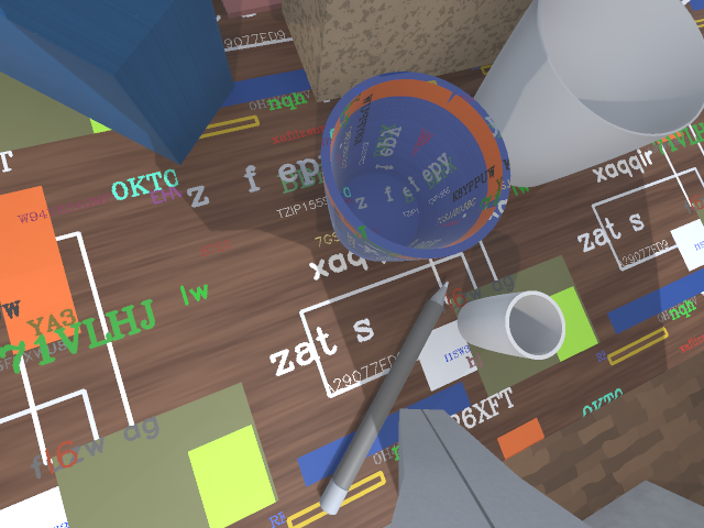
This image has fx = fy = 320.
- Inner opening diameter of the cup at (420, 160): 7.5 cm
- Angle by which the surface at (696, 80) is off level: 87°
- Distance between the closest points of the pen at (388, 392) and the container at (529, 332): 1.3 cm
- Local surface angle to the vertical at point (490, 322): 1°
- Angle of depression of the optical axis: 76°
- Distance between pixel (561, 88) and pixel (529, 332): 12.1 cm
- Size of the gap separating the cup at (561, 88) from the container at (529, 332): 7.7 cm
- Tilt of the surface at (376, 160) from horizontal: 80°
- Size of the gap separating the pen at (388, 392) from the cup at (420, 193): 2.8 cm
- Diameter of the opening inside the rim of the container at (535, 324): 2.9 cm
